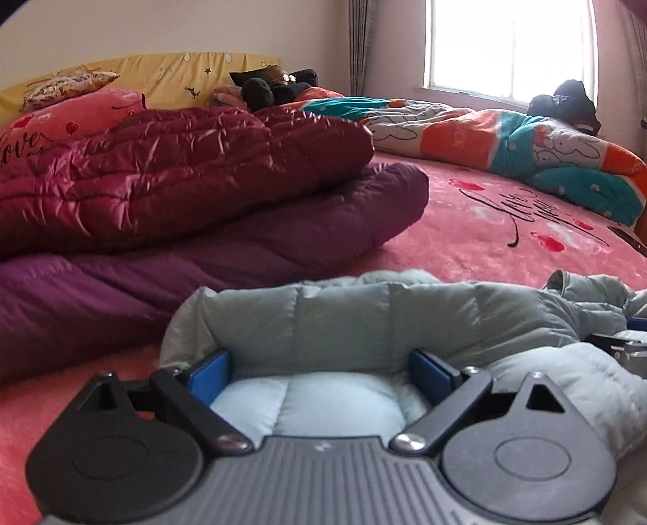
Query: More than 1 meter between the camera and the spot at (380, 148)?
Result: No.
Query: ok so the grey jacket near (364, 319) and the spot at (264, 145), which one is further away from the camera in this shot
Result: The spot at (264, 145).
Query: Compute the norm of the vector from the spot at (417, 216) to the grey jacket near (364, 319).
Result: 0.171 meters.
Query: I'd like the distance from the camera to the spot at (444, 177).
Result: 0.566 meters.
Query: From where the camera stands, is the spot at (407, 197) or the spot at (176, 72) closer?
Result: The spot at (407, 197).
Query: depth of the spot at (293, 282)
Result: 0.211 meters.
Query: Can you tell how far the spot at (417, 216) is from the camera?
Result: 0.273 meters.
Query: Between the spot at (293, 282) and the spot at (444, 177), what's the distance?
Result: 0.500 meters.
